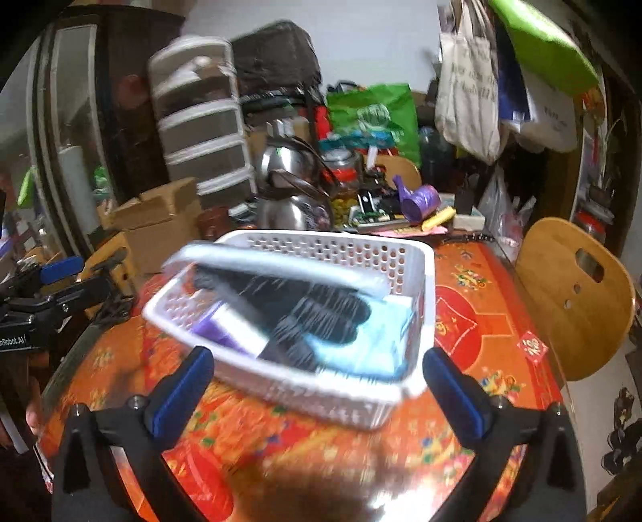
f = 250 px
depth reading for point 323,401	19 cm
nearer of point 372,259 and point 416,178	point 372,259
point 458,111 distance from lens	51 cm
